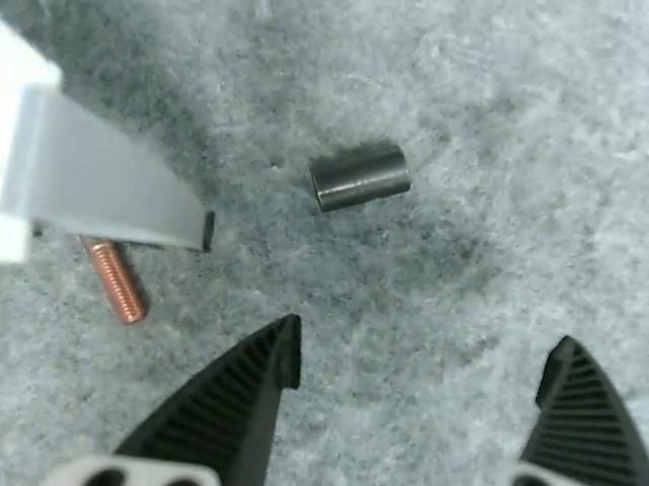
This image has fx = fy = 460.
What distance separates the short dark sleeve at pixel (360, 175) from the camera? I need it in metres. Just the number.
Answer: 0.162
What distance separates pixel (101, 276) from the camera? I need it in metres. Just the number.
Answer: 0.161
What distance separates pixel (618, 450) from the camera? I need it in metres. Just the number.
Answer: 0.079
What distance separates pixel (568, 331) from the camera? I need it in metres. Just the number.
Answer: 0.159
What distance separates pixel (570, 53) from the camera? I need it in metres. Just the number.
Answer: 0.184
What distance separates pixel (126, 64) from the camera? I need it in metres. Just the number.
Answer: 0.184
